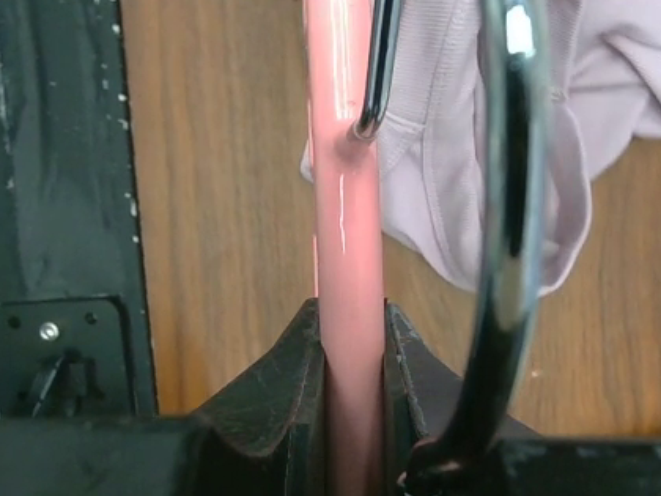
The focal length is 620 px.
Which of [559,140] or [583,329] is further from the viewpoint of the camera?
[583,329]

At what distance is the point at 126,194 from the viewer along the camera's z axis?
325 millimetres

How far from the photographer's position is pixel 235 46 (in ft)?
1.031

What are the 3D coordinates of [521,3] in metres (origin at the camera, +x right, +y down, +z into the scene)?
(0.014, -0.018, 0.045)

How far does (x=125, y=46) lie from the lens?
0.317 metres

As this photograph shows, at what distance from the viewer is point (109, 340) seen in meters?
0.329

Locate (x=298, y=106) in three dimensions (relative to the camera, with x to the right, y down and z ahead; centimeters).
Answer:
(-1.6, -7.2, 31.6)

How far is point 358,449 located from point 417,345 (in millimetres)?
21

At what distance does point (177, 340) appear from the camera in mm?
335

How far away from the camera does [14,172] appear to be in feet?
1.060

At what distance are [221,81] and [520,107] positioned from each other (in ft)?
0.950

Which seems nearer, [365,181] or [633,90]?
[365,181]

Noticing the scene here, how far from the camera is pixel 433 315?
32.6 centimetres

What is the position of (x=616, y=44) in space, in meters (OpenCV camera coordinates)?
(0.128, -0.091, 0.270)

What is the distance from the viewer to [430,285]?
0.324 metres

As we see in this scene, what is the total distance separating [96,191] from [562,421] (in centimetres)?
27.5

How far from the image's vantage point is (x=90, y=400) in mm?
332

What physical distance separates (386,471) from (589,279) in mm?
248

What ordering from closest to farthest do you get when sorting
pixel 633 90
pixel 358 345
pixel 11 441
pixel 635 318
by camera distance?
pixel 11 441 < pixel 358 345 < pixel 633 90 < pixel 635 318

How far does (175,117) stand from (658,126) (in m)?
0.239

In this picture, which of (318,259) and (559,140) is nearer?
(318,259)

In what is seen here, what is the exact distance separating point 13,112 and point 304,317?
0.850ft

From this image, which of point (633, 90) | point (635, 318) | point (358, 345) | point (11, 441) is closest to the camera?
point (11, 441)
